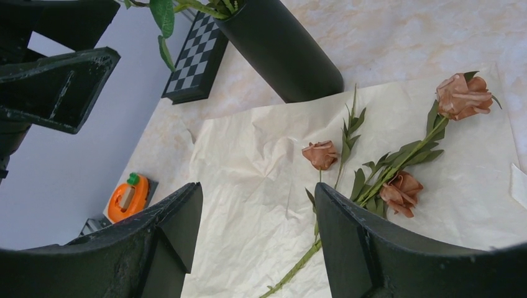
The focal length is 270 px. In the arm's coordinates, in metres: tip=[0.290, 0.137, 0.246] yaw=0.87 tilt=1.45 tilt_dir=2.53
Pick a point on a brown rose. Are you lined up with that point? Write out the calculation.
Brown rose: at (463, 99)
Spot straight below the gripper: (373, 254)
Error right in the picture ≈ 0.129 m
Error up in the picture ≈ 0.112 m
Picture right, in the arm's axes = (cos(yaw), sin(yaw)) = (cos(0.87), sin(0.87)) = (0.645, 0.764)
Picture up, in the arm's axes = (-sin(yaw), cos(yaw)) = (-0.764, 0.645)
Move = error right * picture right + error up * picture up = 0.129 * (0.645, 0.764) + 0.112 * (-0.764, 0.645) = (-0.002, 0.171) m
Goal = tip + move = (0.290, 0.137) + (-0.002, 0.171) = (0.288, 0.308) m
Length of the move = sqrt((-0.002)^2 + 0.171^2) = 0.171 m
Lined up (within 0.02 m)? 0.171 >= 0.02, so no
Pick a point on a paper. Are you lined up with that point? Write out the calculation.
Paper: at (251, 169)
Spot straight below the gripper: (373, 254)
Error right in the picture ≈ -0.178 m
Error up in the picture ≈ 0.163 m
Picture right, in the arm's axes = (cos(yaw), sin(yaw)) = (cos(0.87), sin(0.87)) = (0.645, 0.764)
Picture up, in the arm's axes = (-sin(yaw), cos(yaw)) = (-0.764, 0.645)
Move = error right * picture right + error up * picture up = -0.178 * (0.645, 0.764) + 0.163 * (-0.764, 0.645) = (-0.239, -0.031) m
Goal = tip + move = (0.290, 0.137) + (-0.239, -0.031) = (0.051, 0.106) m
Length of the move = sqrt((-0.239)^2 + (-0.031)^2) = 0.241 m
Lined up (within 0.02 m)? 0.241 >= 0.02, so no
